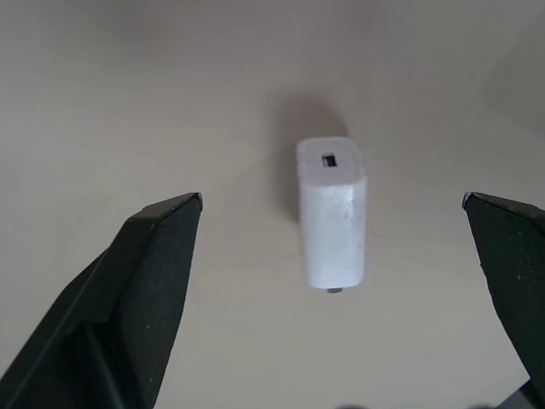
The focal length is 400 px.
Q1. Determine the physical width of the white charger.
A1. 0.022 meters

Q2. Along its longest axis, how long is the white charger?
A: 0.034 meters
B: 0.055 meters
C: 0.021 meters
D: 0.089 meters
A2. B: 0.055 meters

